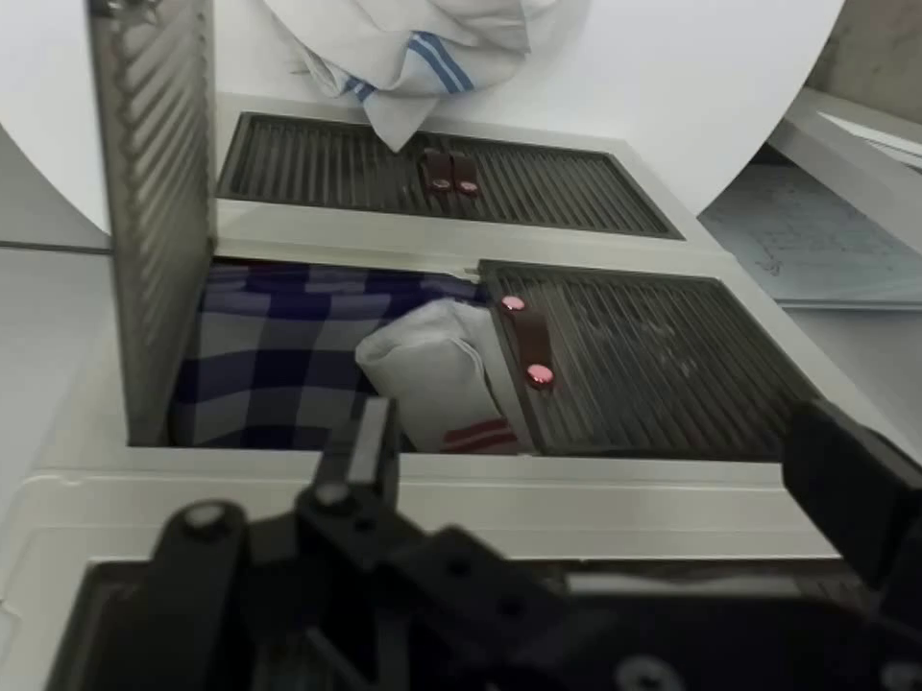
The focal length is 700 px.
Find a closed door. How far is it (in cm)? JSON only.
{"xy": [647, 354], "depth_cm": 46.1}
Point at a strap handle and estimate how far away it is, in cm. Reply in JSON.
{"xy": [533, 338], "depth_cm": 45.6}
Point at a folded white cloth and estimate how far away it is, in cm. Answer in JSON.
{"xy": [438, 370], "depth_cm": 51.5}
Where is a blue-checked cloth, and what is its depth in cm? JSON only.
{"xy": [273, 350], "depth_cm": 51.0}
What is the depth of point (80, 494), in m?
0.285
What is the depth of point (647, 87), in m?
0.773
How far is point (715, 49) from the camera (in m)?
0.760
